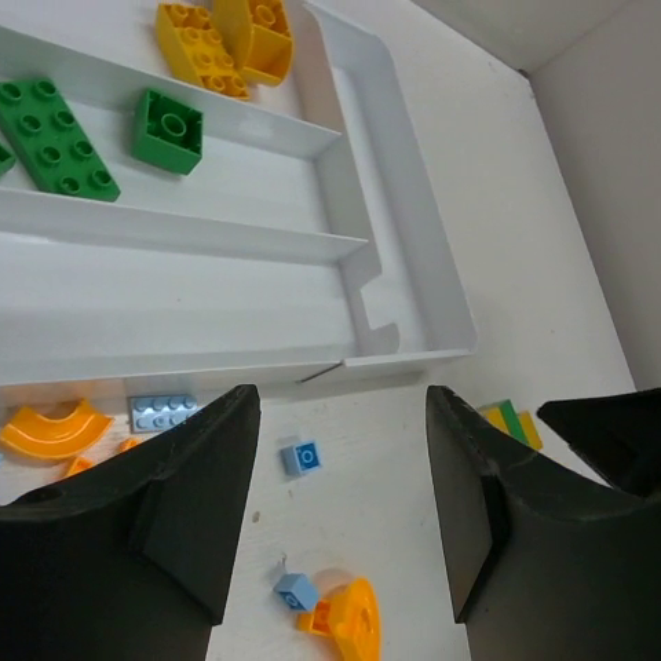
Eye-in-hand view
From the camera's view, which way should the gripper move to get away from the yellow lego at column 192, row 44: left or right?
right
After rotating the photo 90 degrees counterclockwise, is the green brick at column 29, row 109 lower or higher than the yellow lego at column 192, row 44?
lower
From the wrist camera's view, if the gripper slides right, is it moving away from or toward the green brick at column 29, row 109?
away from
